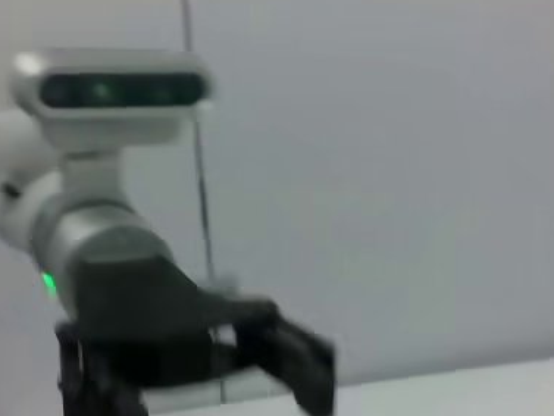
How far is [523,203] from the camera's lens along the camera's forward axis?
87.0 centimetres

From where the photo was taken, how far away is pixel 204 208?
2.671 ft

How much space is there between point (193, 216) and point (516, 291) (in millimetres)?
329

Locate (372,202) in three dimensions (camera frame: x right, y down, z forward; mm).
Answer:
(90, -6, 842)

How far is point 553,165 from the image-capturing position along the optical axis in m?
0.870

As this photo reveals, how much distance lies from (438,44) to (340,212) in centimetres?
17.9

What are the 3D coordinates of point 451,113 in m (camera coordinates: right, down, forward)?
(0.164, -0.088, 0.846)

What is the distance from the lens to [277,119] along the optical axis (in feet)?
2.685

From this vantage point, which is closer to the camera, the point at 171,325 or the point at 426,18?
the point at 171,325

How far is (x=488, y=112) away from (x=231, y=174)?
252 millimetres

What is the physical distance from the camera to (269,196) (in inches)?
32.43

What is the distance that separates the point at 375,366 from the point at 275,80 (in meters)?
0.290

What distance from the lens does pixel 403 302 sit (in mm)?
858

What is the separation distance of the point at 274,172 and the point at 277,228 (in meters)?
0.052

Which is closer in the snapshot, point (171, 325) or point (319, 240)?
point (171, 325)

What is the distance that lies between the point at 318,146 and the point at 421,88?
0.110 m

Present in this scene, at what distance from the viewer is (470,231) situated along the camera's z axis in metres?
0.863

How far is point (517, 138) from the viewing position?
33.89 inches

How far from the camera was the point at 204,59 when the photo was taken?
0.804 metres

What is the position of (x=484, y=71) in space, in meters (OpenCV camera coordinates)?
(0.194, -0.128, 0.847)

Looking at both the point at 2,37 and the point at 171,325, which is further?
the point at 2,37
